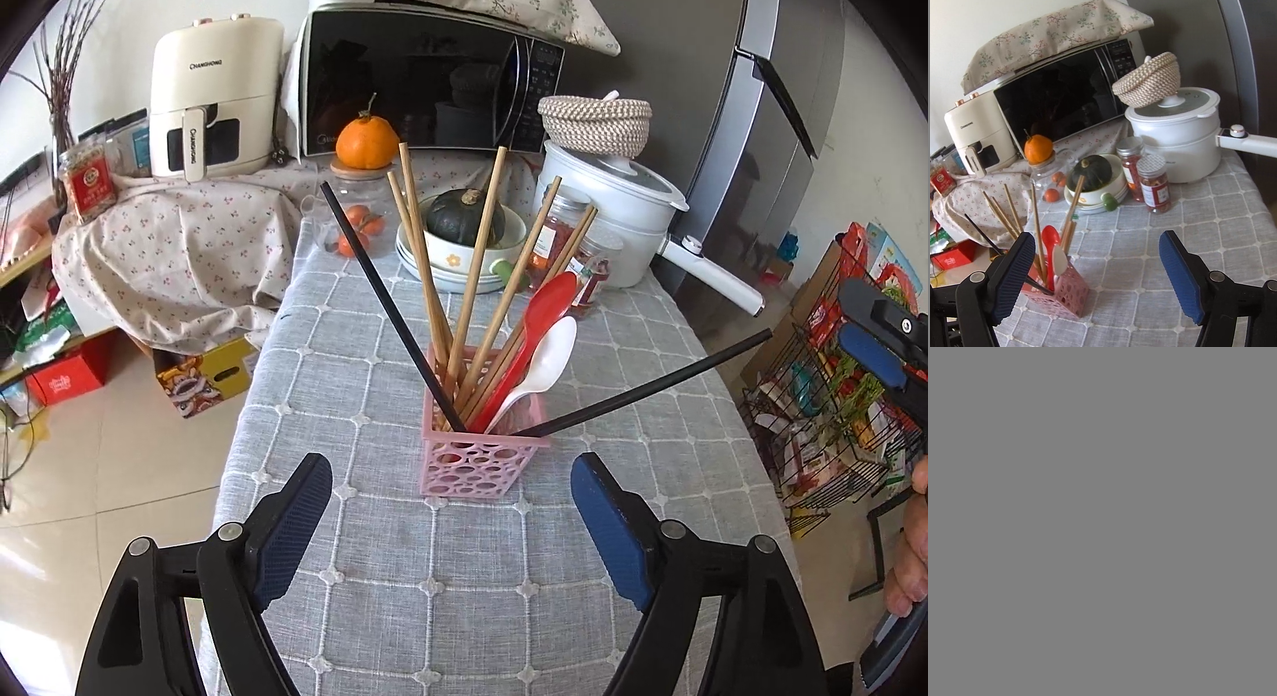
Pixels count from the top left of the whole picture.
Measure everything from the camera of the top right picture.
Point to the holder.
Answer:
(1065, 293)

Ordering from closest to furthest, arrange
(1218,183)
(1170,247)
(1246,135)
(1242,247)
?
(1170,247)
(1242,247)
(1246,135)
(1218,183)

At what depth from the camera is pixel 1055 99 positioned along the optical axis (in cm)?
61.2

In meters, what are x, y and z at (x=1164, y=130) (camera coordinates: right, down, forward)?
(0.126, -0.089, 0.413)

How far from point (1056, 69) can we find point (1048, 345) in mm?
683

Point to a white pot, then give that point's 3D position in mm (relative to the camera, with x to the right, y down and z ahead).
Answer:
(1179, 138), at (159, -74, 414)

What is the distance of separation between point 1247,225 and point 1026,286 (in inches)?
16.32

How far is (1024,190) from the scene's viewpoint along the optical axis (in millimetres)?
702

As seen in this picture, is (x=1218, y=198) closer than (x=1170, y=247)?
No

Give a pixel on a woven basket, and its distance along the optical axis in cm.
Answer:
(1146, 84), 41.7 cm

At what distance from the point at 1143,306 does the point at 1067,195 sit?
33.4 centimetres

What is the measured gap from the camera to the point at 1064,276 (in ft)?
0.923

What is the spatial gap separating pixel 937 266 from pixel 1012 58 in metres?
1.171

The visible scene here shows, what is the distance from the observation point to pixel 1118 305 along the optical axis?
0.298m

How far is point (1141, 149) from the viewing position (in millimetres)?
425

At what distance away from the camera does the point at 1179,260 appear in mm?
86

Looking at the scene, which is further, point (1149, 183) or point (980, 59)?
point (980, 59)

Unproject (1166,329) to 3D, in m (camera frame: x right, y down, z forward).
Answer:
(0.096, 0.232, 0.237)

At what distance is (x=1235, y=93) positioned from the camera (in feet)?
1.553

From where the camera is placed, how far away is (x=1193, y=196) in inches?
17.63
